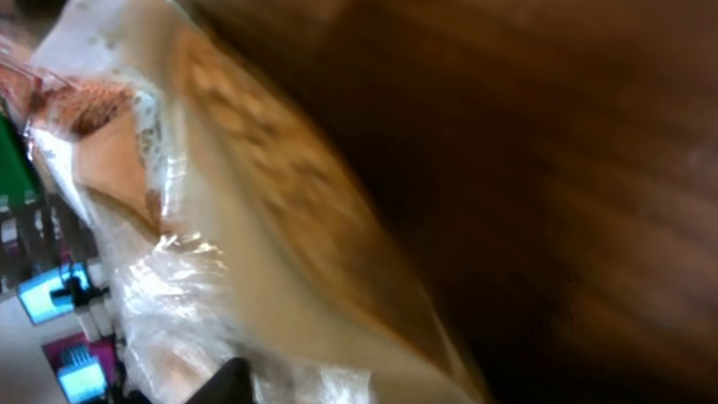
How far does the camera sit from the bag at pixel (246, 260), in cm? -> 7.4cm
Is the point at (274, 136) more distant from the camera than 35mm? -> Yep
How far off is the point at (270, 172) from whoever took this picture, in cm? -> 7.4cm
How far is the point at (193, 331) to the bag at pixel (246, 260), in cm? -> 2.2cm
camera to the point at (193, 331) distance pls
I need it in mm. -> 84mm
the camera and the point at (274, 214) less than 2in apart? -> Nope
